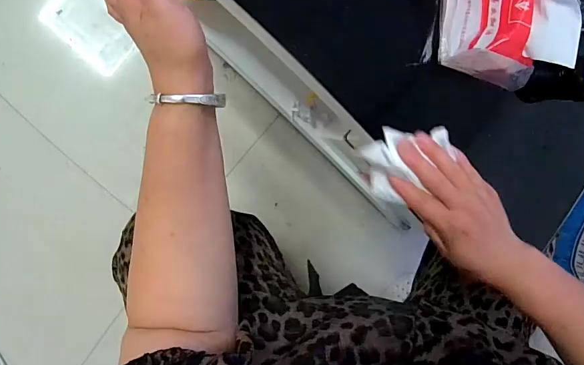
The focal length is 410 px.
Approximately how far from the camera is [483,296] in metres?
0.50

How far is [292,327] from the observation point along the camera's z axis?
31.4 cm

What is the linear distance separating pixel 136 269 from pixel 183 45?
0.18 meters

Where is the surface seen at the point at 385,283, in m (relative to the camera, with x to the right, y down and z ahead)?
(0.200, 0.214, 0.844)

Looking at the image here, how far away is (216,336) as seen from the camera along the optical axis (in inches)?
12.39

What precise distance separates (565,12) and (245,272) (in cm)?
39.7

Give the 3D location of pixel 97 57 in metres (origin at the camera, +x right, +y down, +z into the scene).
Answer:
(-0.355, -0.231, 0.668)

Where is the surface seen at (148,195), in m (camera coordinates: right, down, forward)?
(-0.112, 0.009, 0.307)

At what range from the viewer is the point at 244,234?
17.78 inches

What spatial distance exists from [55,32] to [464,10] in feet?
2.29

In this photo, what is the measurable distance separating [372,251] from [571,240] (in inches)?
18.66

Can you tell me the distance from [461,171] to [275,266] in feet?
0.75

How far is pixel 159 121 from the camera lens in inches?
11.56

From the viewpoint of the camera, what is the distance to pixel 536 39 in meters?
0.28

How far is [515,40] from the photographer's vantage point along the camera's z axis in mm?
290

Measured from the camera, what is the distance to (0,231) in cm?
65.3

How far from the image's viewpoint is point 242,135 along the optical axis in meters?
0.74
